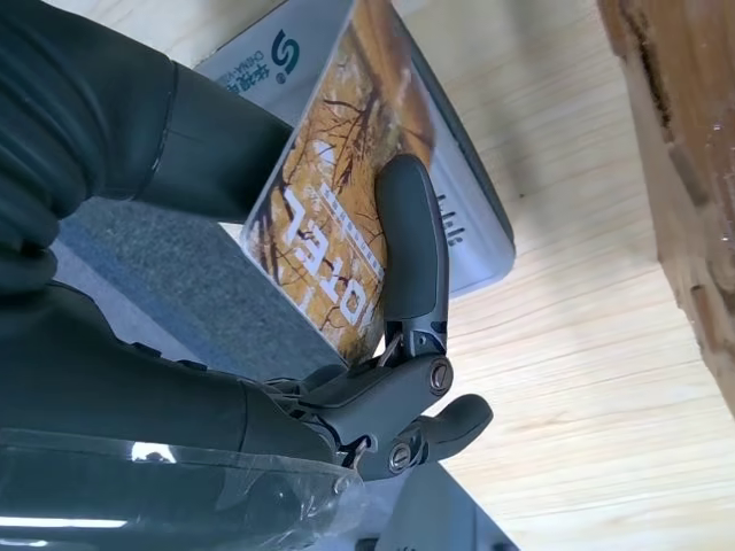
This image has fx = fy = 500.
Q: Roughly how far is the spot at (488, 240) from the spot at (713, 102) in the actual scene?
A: I'd say 85 mm.
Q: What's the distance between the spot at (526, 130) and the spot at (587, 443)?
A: Estimated: 228 mm.
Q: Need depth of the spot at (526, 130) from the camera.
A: Its depth is about 189 mm.
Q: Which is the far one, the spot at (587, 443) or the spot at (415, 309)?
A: The spot at (587, 443) is the more distant one.
